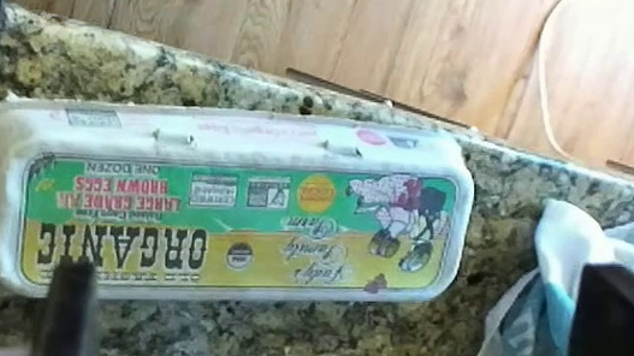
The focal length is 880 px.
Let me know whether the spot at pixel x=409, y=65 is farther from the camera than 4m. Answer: no
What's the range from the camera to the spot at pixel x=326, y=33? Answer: Maybe 1.50m.
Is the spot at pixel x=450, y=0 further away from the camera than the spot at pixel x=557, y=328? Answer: yes
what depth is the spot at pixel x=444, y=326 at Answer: About 0.64m.
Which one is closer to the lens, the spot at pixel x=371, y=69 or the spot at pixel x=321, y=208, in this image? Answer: Going with the spot at pixel x=321, y=208.
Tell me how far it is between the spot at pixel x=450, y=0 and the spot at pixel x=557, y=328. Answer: approx 1.06m
